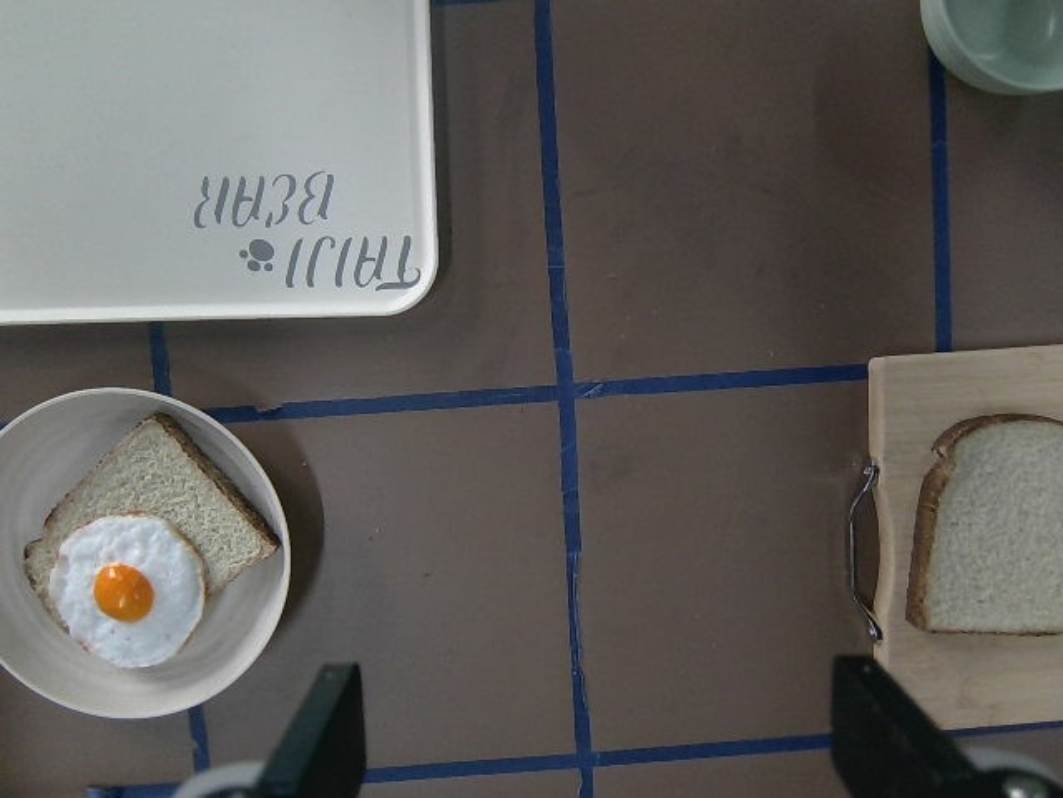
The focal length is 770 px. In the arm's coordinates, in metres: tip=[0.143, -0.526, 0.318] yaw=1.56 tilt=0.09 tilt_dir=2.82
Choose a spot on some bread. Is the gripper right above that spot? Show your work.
Bread: pixel (987, 547)
Where the gripper would land: (542, 479)
Offset right in the image: about 0.267 m
Offset up in the image: about -0.045 m
Image right, in the arm's axes = (cos(yaw), sin(yaw)) = (cos(1.56), sin(1.56)) = (0.011, 1.000)
Image up, in the arm's axes = (-sin(yaw), cos(yaw)) = (-1.000, 0.011)
Move = offset right * image right + offset up * image up = 0.267 * (0.011, 1.000) + (-0.045) * (-1.000, 0.011) = (0.048, 0.267) m
New position = tip + move = (0.143, -0.526) + (0.048, 0.267) = (0.191, -0.259) m
Distance to move = sqrt(0.048^2 + 0.267^2) = 0.271 m
Lined up (within 0.02 m)? 0.271 >= 0.02, so no
